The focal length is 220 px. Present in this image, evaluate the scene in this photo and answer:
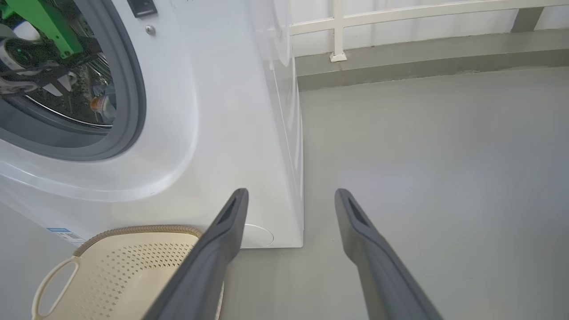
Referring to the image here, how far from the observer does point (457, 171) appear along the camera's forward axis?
0.534 meters

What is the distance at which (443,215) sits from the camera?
46.2cm

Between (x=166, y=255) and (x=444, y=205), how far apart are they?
24.41 inches

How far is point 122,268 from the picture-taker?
0.457m

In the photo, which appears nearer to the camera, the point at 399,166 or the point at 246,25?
the point at 246,25

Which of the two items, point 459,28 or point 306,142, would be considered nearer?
point 306,142

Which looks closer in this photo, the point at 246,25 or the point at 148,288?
the point at 246,25

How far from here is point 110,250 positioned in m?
0.429

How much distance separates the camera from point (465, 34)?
37.04 inches

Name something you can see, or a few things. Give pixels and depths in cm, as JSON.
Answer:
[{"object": "white railing", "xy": [400, 13], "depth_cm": 80.7}, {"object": "blue label sticker", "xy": [59, 231], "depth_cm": 45.6}, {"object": "grey rubber gasket", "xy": [134, 88], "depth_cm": 23.2}]

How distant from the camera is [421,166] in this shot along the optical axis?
56.7 cm

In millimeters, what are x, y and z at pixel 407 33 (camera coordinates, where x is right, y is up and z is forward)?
(553, 586, 955)

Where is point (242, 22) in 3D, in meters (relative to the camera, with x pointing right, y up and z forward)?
(-0.035, 0.111, 0.169)

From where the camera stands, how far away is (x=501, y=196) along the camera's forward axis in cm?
46.4

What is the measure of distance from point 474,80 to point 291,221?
943 mm

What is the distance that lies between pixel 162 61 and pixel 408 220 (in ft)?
1.708

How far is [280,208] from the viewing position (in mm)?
349

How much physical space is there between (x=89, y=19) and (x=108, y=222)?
0.380 metres
